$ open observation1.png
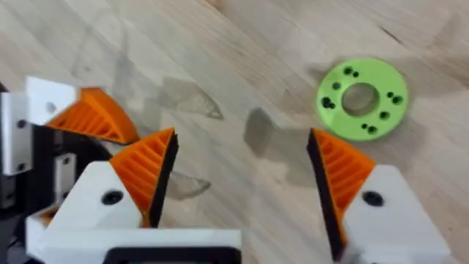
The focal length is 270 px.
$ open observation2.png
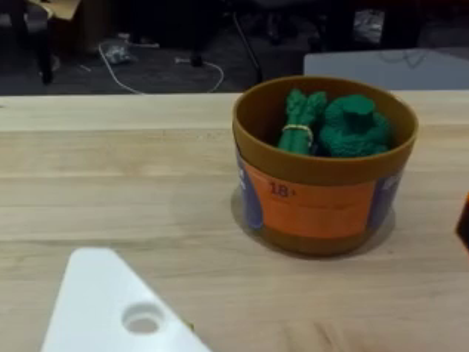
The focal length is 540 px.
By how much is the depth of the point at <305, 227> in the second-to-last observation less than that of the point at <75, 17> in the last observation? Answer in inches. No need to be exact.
103 inches
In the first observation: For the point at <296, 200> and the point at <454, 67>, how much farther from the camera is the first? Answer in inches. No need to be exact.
About 3 inches
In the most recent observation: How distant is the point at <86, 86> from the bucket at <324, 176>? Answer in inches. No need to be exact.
About 100 inches
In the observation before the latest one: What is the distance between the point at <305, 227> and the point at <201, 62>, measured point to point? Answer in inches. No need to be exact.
About 10 inches
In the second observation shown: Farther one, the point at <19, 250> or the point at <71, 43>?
The point at <71, 43>
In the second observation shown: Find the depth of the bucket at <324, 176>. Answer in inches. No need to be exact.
About 15 inches
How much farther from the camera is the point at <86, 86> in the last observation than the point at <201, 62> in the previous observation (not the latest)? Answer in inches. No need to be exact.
93 inches
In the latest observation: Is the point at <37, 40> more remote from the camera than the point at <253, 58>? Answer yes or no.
No
